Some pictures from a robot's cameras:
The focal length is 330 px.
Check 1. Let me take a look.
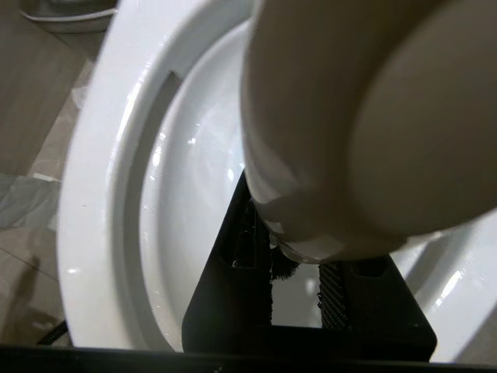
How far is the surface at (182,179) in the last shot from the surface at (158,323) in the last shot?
Around 5.7 in.

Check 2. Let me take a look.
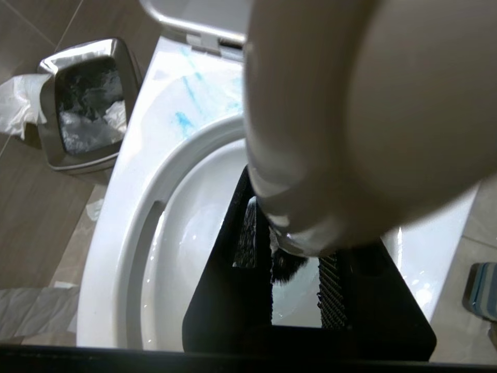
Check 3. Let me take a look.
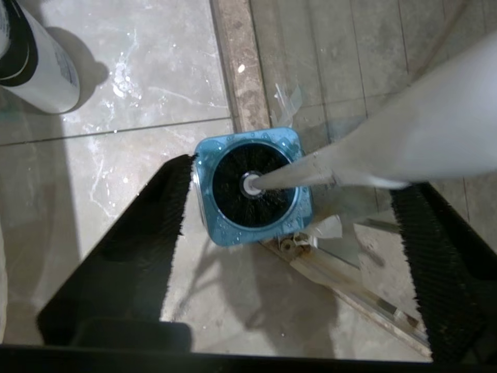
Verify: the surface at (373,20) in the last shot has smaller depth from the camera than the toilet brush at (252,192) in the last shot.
No

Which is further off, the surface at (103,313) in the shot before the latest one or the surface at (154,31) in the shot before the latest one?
The surface at (154,31) in the shot before the latest one lies farther out.

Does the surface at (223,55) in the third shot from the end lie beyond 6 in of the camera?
Yes

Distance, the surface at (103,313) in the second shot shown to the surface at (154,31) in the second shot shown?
Roughly 28.4 in in a straight line.

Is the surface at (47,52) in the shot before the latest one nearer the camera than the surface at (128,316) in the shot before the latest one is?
No

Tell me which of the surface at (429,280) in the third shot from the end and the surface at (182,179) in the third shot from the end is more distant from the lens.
The farther one is the surface at (182,179) in the third shot from the end.

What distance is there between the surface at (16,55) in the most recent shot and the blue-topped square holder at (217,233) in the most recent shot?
They're about 8.7 in apart.

